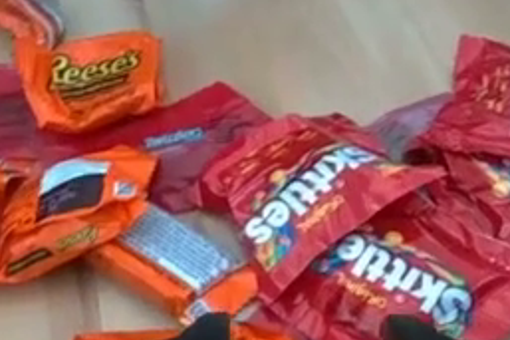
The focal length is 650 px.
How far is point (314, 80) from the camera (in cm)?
29.8
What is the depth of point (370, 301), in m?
0.215
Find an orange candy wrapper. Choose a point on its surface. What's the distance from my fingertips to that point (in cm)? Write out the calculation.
Where the fingertips would meet: pixel (311, 332), depth ~ 10.9 cm
Orange candy wrapper: pixel (94, 82), depth ~ 29.8 cm
Ahead = object depth - fingertip depth = 29.8 - 10.9 = 18.9 cm
Right of the fingertips ~ -8.2 cm
Down from the fingertips ~ -8.3 cm
Distance = sqrt(ahead**2 + right**2 + down**2) = sqrt(18.9**2 + (-8.2)**2 + (-8.3)**2) = 22.2 cm
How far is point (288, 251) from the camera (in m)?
0.229
